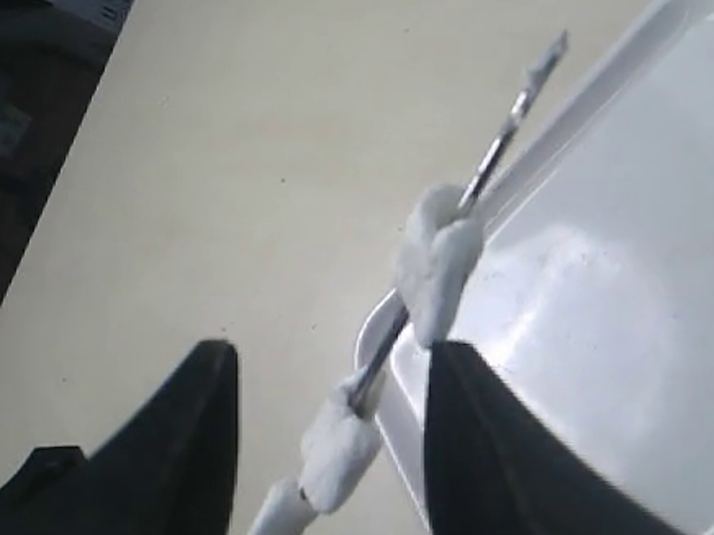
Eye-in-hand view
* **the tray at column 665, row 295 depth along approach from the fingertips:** 7.1 in
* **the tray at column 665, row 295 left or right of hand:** right
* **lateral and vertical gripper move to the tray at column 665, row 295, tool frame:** right: 5.2 in / down: 3.2 in
